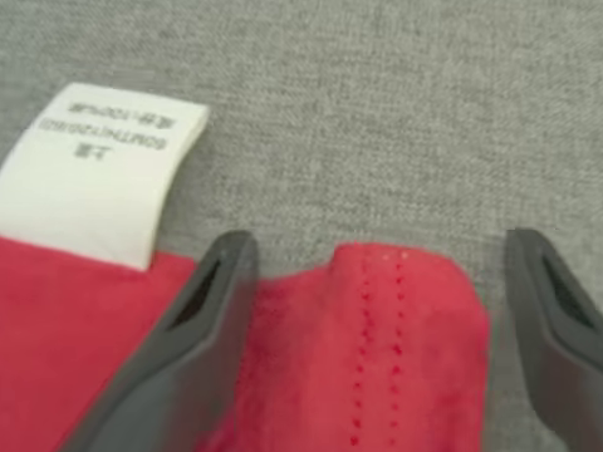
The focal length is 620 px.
In this image, is the white care label at (96, 176) narrower than 0.06m? Yes or no?
Answer:
Yes.
what depth is the red hem at (366, 401) at
(Unit: metres) Use a full sentence.
Answer:
By my estimate, the red hem at (366, 401) is 0.086m from the camera.
What's the depth to the white care label at (96, 176) in metres? Use a full sentence.
Answer:
The white care label at (96, 176) is at a depth of 0.097m.
